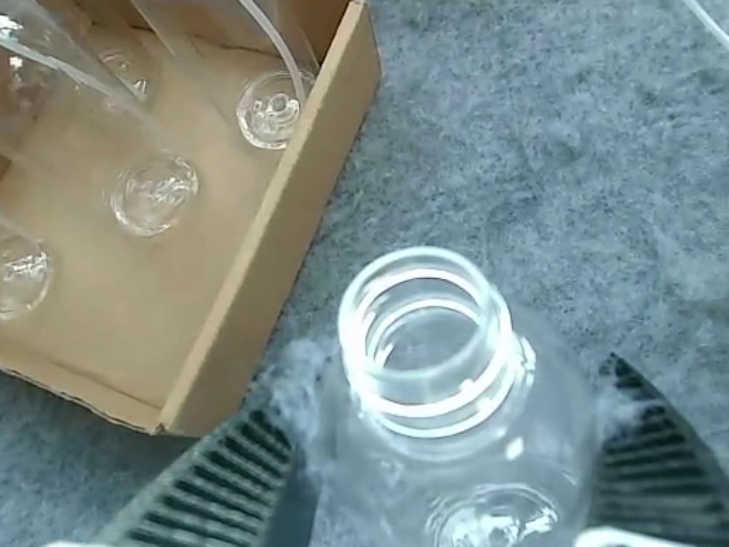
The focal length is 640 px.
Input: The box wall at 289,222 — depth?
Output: 20.7 cm.
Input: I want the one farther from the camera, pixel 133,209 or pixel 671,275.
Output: Looks like pixel 133,209.
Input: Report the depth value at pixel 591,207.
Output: Roughly 21.6 cm.
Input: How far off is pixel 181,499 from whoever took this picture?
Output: I'd say 9.2 cm.
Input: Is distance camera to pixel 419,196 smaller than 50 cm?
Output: yes
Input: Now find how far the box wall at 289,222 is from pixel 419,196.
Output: I get 5.1 cm.
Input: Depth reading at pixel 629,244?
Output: Approximately 20.9 cm.
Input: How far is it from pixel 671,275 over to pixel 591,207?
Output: Straight line: 3.3 cm.
